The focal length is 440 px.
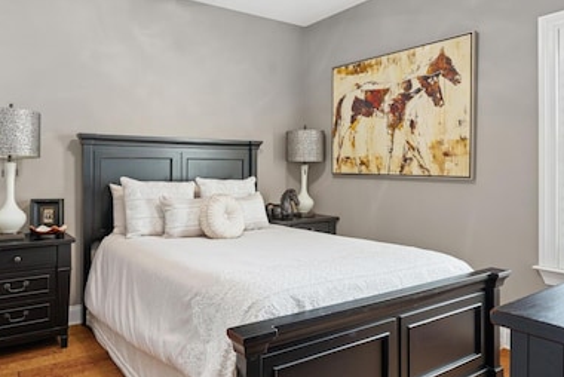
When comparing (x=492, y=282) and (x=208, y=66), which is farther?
(x=208, y=66)

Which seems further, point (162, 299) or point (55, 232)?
point (55, 232)

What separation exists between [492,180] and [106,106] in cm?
296

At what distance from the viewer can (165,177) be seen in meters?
3.66

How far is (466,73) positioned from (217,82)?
6.81ft

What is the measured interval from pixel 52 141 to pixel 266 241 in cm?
180

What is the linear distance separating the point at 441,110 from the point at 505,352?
1757mm

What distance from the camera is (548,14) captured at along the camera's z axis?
10.1 ft

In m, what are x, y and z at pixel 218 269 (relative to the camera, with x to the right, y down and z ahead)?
(-0.31, 0.38, 2.11)

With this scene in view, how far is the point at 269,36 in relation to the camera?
180 inches

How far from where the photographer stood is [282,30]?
469 cm

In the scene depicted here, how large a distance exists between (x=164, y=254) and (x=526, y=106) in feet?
8.39

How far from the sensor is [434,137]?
12.2 feet

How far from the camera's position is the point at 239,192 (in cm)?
371

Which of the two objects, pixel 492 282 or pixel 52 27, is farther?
pixel 52 27

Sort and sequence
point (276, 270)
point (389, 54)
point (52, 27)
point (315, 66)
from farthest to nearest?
point (315, 66)
point (389, 54)
point (52, 27)
point (276, 270)

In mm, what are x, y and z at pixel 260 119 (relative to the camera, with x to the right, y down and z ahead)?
(-244, -710, 4539)

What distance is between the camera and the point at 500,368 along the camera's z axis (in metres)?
2.65

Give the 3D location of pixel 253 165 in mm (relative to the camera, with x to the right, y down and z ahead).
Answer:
(-302, -225, 4275)

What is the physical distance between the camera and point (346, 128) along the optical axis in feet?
14.4

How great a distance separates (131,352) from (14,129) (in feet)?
5.18

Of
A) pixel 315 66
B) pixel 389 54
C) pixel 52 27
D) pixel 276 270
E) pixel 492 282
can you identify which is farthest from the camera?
pixel 315 66

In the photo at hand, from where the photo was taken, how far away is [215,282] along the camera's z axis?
6.38 feet
